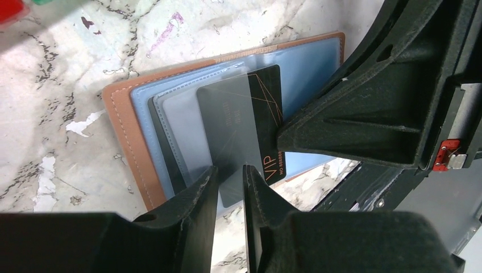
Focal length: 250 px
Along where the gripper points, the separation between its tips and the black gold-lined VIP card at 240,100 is 29 millimeters.
